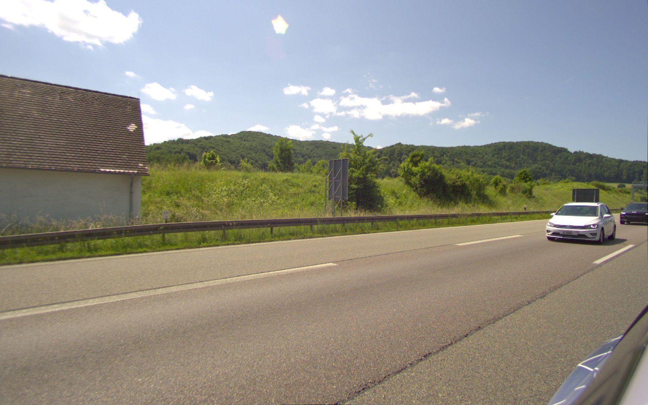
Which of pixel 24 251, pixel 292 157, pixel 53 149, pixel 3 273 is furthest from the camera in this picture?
pixel 292 157

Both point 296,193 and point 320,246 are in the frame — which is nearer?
point 320,246

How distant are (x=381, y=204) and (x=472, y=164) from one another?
15.4 m

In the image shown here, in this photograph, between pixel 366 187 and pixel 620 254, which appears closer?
pixel 620 254

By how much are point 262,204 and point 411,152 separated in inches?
1087

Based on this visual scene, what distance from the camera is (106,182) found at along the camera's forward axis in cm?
1514

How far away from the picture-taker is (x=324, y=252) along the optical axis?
31.3ft

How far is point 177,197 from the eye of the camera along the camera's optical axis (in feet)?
80.8

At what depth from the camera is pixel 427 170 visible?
101ft

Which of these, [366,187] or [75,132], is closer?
[75,132]

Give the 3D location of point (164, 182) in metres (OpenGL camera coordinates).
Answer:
(-12.02, 1.21, -25.89)

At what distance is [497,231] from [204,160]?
92.8 ft

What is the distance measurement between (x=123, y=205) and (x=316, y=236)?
362 inches

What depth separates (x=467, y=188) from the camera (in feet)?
113

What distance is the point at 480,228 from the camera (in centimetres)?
1804

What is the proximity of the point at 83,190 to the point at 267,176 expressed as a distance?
14710 mm

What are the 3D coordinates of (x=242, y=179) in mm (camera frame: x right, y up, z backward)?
(-6355, 1547, -27438)

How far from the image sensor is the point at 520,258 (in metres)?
8.79

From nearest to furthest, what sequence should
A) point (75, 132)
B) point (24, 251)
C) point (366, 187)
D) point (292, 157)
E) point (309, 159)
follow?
point (24, 251)
point (75, 132)
point (366, 187)
point (292, 157)
point (309, 159)

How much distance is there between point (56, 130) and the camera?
14.9 meters

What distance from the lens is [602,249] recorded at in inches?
415

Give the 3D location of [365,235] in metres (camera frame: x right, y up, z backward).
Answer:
(1.97, -1.52, -14.52)

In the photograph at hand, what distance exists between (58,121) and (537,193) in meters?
52.2
